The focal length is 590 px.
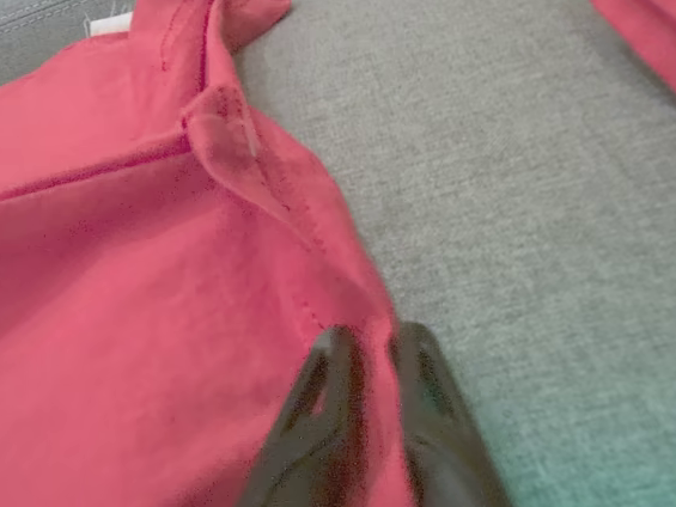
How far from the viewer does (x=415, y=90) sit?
155 mm

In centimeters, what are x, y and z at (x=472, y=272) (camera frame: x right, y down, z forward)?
(2.6, 0.4, 11.1)

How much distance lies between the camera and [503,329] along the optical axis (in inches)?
3.99

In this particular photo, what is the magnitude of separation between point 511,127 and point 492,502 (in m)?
0.094

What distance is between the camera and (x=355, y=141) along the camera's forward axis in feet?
0.479

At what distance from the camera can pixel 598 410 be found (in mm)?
88

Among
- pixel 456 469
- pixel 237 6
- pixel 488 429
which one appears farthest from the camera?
pixel 237 6

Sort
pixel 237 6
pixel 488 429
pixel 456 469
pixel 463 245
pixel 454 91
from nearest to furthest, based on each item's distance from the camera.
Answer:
pixel 456 469 → pixel 488 429 → pixel 463 245 → pixel 454 91 → pixel 237 6

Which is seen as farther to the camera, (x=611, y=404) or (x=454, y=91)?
(x=454, y=91)

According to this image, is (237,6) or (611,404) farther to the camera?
(237,6)

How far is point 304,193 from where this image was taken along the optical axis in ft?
0.407

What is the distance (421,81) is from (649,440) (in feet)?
0.348

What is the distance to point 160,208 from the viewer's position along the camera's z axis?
0.126 m

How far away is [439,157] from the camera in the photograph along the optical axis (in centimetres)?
13.5

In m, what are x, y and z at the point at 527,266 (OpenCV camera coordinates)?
(0.035, 0.002, 0.109)

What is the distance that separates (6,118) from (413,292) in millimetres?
141

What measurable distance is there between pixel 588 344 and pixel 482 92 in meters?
0.075

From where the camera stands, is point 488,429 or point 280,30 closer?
point 488,429

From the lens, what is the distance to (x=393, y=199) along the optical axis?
0.424 ft

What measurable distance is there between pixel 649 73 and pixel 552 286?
0.217 feet

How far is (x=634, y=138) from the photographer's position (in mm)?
123

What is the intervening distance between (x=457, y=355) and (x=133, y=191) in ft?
0.242

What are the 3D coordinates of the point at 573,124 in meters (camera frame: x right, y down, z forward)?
(0.052, -0.029, 0.130)
